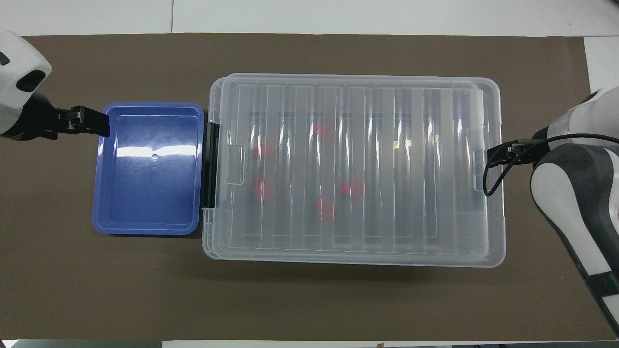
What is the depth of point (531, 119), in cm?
87.9
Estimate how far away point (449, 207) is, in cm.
66.8
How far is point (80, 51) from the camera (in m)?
0.891
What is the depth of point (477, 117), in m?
0.693
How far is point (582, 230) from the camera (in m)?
0.361
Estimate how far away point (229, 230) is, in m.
0.671
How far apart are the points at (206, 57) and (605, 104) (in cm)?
83.5
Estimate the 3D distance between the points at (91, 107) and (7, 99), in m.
0.564
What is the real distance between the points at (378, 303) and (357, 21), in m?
0.748
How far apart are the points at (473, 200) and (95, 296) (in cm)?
90.4
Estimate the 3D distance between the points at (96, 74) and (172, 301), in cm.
63.3
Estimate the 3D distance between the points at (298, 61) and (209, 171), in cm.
40.3
